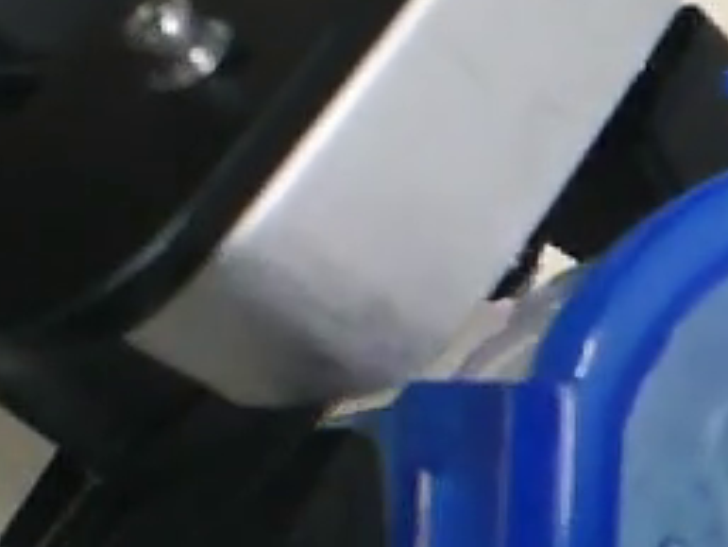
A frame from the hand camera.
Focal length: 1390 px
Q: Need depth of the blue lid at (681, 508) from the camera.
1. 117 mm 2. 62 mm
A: 1. 117 mm
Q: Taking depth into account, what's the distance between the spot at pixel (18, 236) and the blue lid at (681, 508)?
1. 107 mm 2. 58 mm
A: 2. 58 mm
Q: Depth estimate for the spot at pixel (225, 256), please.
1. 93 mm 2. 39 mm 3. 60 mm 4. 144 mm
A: 1. 93 mm
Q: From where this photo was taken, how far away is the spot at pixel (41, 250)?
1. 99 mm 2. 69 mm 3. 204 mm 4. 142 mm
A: 1. 99 mm
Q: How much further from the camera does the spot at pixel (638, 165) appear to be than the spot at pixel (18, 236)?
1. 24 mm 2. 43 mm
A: 2. 43 mm
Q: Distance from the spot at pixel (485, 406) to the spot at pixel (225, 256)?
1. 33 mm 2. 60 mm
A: 1. 33 mm
